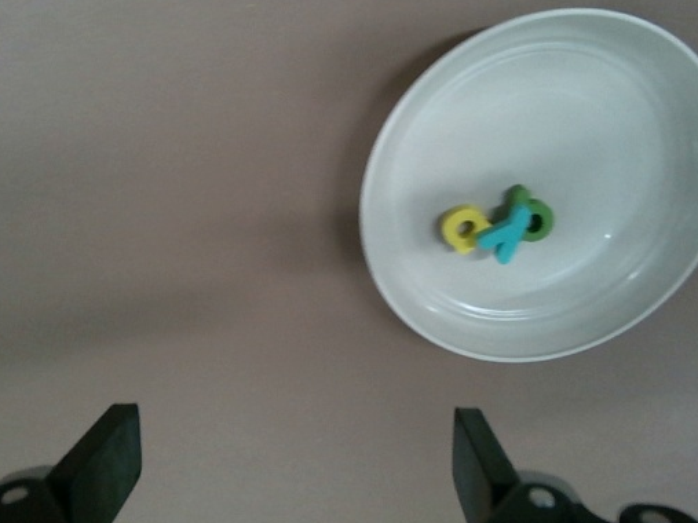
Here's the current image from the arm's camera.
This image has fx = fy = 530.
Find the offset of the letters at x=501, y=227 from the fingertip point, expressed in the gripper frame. right: 10.2 centimeters / up: 4.3 centimeters / forward: 13.2 centimeters
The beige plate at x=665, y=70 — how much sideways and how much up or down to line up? right: 17.7 centimeters / up: 12.5 centimeters
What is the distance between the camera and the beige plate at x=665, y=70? 26.5 centimeters
